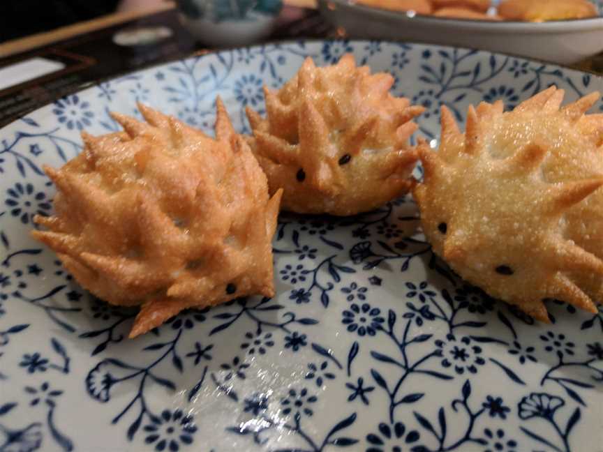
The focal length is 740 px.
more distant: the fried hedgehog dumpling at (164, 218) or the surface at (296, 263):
The surface at (296, 263)
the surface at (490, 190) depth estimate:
0.183 m
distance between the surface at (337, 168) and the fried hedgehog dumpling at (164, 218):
0.054 m
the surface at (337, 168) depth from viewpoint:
0.205 m
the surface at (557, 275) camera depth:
0.178 m
